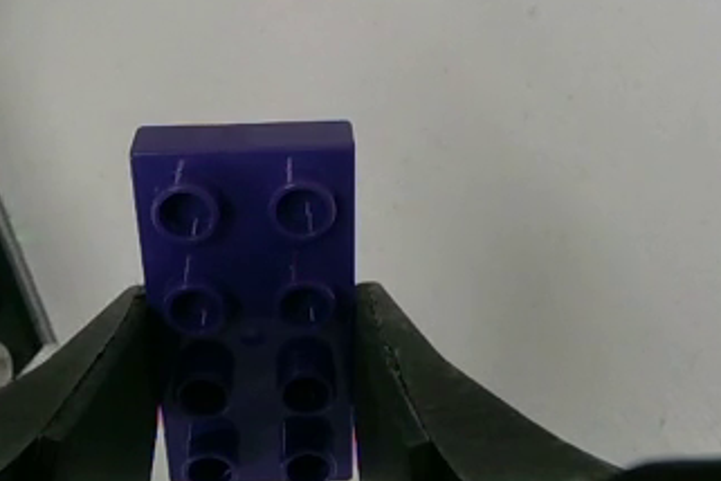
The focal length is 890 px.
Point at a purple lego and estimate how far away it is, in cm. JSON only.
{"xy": [243, 205], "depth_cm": 12.9}
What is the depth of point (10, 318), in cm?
59.9
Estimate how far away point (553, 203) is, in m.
0.348
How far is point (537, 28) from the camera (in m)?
0.354
